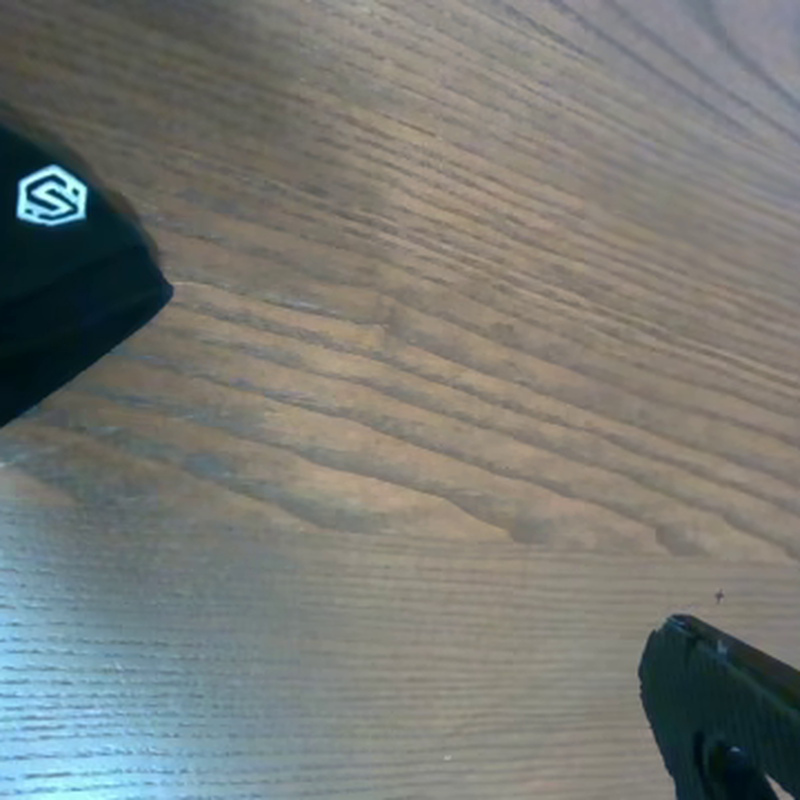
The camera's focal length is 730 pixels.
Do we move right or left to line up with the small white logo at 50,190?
Confirmed: left.
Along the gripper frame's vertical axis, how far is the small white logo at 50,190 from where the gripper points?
39mm up in the wrist view.
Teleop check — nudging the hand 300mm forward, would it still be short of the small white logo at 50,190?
No
